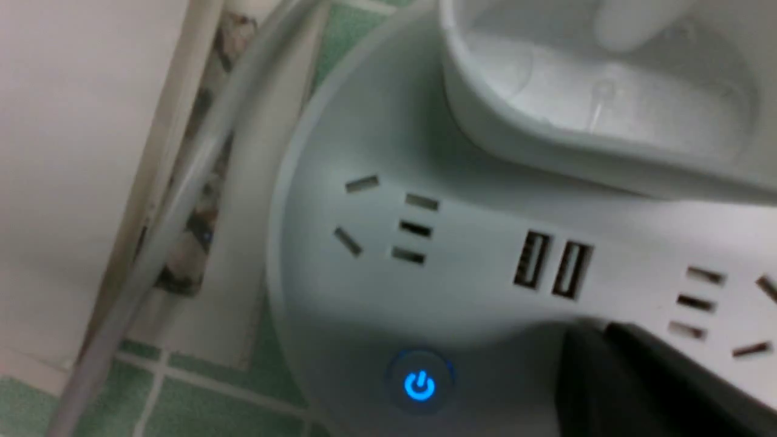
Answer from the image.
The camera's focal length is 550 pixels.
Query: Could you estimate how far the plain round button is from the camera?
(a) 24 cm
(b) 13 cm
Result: b
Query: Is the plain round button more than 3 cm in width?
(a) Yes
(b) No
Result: b
